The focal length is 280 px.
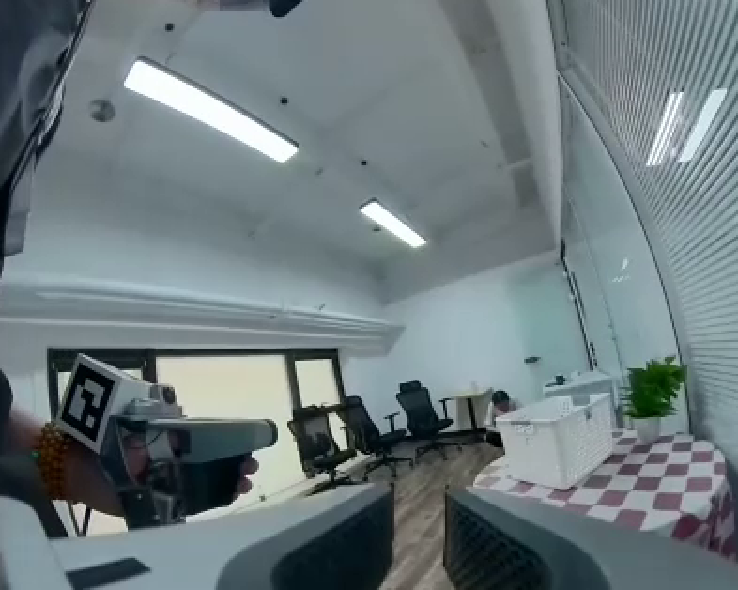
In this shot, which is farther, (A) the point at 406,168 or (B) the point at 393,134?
(A) the point at 406,168

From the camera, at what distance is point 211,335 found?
2.82 metres

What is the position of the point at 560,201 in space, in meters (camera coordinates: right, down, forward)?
(1.726, -0.943, 2.271)

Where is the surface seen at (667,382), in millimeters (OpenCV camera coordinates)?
(927, 234, 560)

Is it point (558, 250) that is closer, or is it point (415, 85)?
point (415, 85)

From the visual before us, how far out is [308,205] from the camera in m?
3.60

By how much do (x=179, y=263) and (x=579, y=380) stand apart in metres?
3.97

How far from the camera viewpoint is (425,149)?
10.080ft

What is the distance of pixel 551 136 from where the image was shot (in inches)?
69.04

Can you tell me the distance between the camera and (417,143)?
2999 millimetres

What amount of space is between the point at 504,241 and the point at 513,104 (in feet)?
7.09

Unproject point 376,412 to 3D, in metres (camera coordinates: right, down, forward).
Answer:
(0.084, 1.970, 4.532)

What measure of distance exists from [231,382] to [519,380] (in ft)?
12.55

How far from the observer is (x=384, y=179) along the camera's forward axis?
137.05 inches

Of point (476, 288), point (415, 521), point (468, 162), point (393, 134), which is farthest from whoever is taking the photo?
point (476, 288)

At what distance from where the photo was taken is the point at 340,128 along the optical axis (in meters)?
2.70

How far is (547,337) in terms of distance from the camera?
3.52 m

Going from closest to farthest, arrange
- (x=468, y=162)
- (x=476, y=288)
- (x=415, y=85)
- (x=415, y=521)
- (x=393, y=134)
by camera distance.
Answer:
1. (x=415, y=521)
2. (x=415, y=85)
3. (x=393, y=134)
4. (x=468, y=162)
5. (x=476, y=288)

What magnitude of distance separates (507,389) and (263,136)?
4.13m

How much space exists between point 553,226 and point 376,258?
9.950 feet

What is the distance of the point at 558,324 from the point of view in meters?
3.46

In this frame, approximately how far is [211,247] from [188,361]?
4.016 feet

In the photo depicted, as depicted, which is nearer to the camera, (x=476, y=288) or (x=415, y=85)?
(x=415, y=85)
